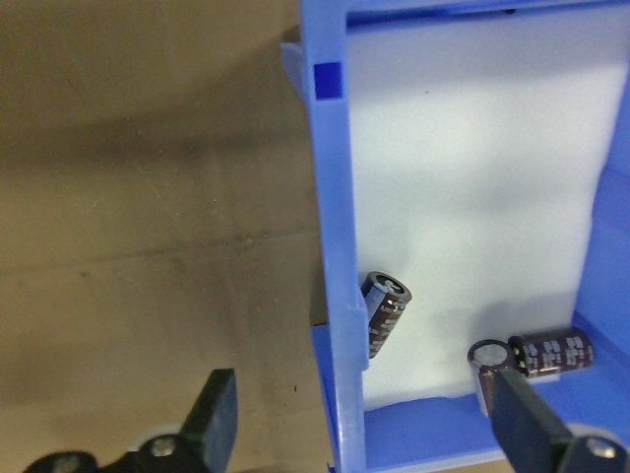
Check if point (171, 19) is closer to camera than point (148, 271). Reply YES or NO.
YES.
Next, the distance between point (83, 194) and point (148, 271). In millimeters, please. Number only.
61
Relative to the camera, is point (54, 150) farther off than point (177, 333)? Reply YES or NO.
NO.
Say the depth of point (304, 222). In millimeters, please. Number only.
294
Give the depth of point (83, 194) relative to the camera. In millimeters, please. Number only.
268
